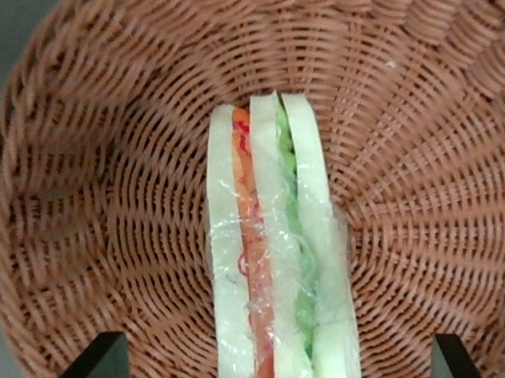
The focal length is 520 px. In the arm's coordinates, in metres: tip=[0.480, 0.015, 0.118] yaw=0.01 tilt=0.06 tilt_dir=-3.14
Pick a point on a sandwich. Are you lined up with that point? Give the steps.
Sandwich: pixel (281, 289)
Spot straight below the gripper: (289, 319)
Error right in the picture ~ -0.003 m
Error up in the picture ~ 0.007 m
Picture right, in the arm's axes = (cos(yaw), sin(yaw)) = (cos(0.01), sin(0.01)) = (1.000, 0.010)
Picture up, in the arm's axes = (-sin(yaw), cos(yaw)) = (-0.010, 1.000)
Move = error right * picture right + error up * picture up = -0.003 * (1.000, 0.010) + 0.007 * (-0.010, 1.000) = (-0.003, 0.007) m
New position = tip + move = (0.480, 0.015) + (-0.003, 0.007) = (0.477, 0.022) m
Distance to move = sqrt((-0.003)**2 + 0.007**2) = 0.008 m
Lined up (within 0.02 m)? 0.008 < 0.02, so yes
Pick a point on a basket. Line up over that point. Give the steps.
Basket: pixel (479, 76)
Spot straight below the gripper: (289, 319)
Error right in the picture ~ 0.082 m
Error up in the picture ~ 0.083 m
Picture right, in the arm's axes = (cos(yaw), sin(yaw)) = (cos(0.01), sin(0.01)) = (1.000, 0.010)
Picture up, in the arm's axes = (-sin(yaw), cos(yaw)) = (-0.010, 1.000)
Move = error right * picture right + error up * picture up = 0.082 * (1.000, 0.010) + 0.083 * (-0.010, 1.000) = (0.081, 0.084) m
New position = tip + move = (0.480, 0.015) + (0.081, 0.084) = (0.561, 0.099) m
Distance to move = sqrt(0.081**2 + 0.084**2) = 0.117 m
Already lined up (within 0.02 m)? 0.117 >= 0.02, so no
